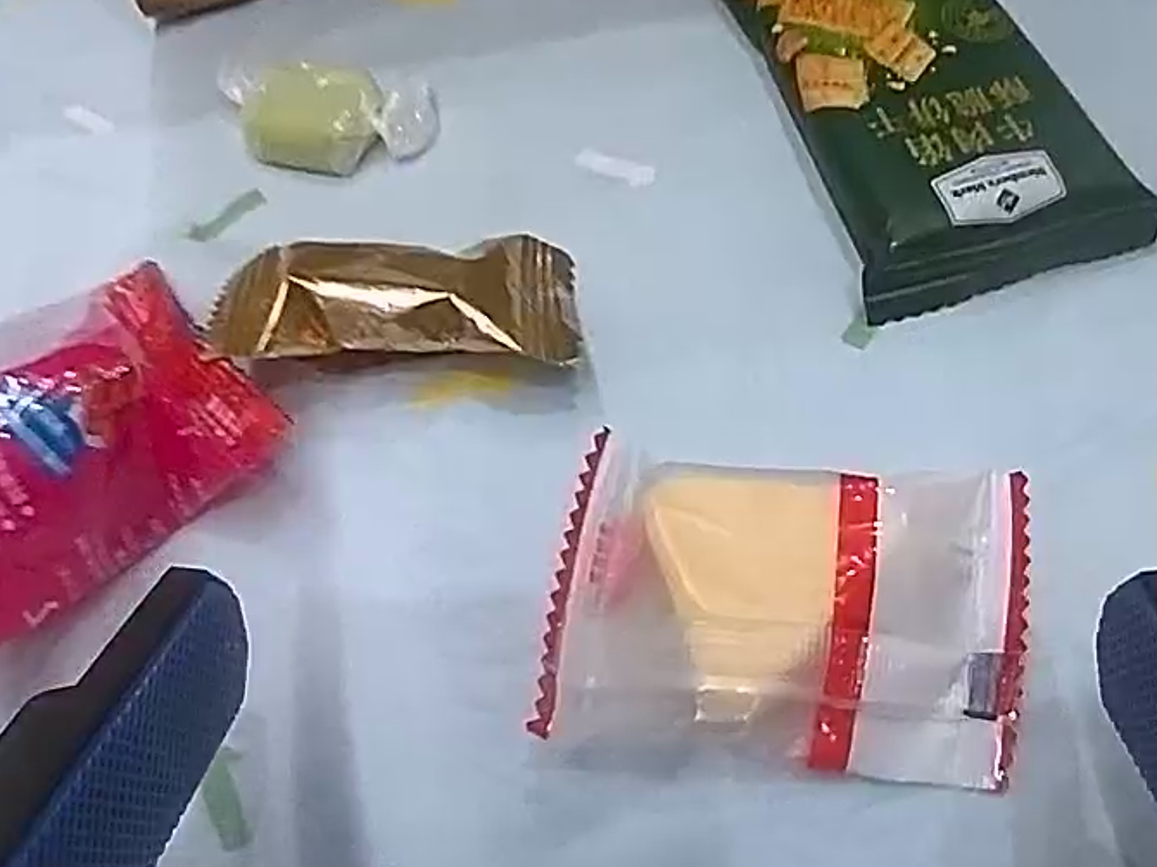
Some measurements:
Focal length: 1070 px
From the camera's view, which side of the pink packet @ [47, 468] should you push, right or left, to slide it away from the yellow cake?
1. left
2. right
2
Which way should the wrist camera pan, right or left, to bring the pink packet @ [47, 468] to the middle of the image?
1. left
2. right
1
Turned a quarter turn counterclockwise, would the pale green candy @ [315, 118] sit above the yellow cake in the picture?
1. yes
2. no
2
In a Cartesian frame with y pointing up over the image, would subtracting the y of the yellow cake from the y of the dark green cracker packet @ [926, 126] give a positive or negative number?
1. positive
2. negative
1
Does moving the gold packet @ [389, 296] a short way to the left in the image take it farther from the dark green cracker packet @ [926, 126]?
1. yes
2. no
1
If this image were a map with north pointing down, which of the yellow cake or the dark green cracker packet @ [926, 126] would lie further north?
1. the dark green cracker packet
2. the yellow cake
2
